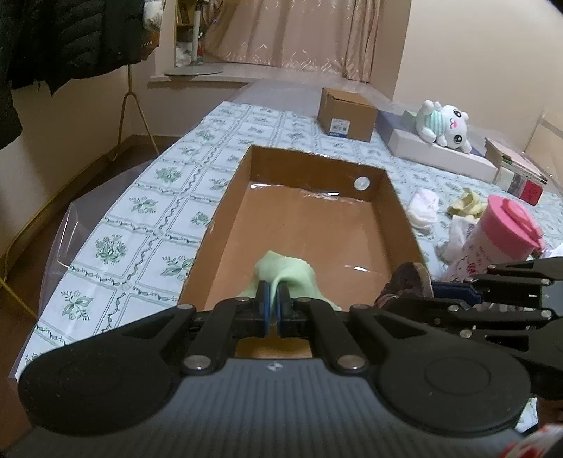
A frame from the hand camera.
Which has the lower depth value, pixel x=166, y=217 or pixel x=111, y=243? pixel x=111, y=243
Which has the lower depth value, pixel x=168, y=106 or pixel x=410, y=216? pixel x=410, y=216
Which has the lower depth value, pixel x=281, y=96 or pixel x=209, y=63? pixel x=281, y=96
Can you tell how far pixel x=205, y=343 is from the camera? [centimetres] 6.7
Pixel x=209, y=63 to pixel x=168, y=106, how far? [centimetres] 65.3
